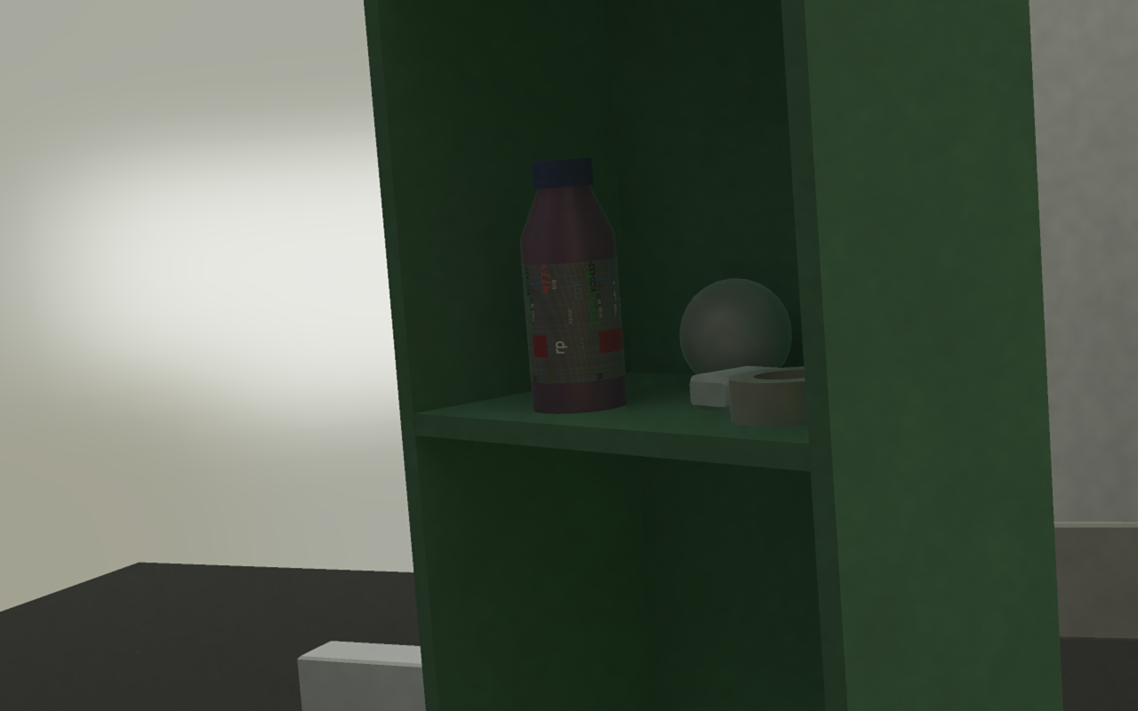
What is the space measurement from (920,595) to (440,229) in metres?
0.316

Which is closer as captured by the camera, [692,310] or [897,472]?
[897,472]

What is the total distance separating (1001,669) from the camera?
759 millimetres

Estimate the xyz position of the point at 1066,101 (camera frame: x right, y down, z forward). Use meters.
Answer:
(1.499, -0.765, 5.102)

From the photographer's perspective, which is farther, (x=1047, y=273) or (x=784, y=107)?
(x=1047, y=273)

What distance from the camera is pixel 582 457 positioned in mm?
950

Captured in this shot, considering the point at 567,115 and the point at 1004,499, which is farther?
the point at 567,115

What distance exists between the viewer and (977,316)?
740 mm

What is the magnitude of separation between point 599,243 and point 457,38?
5.78 inches

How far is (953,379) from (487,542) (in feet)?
0.941

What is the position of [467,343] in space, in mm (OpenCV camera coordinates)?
(-54, -6, 890)

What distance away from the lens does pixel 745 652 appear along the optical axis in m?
0.939

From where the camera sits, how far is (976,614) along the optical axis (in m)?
0.745

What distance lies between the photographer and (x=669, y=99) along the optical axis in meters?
0.928

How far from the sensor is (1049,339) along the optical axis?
5.295m

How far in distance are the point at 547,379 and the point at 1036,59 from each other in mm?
4705

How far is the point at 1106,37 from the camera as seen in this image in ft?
16.122
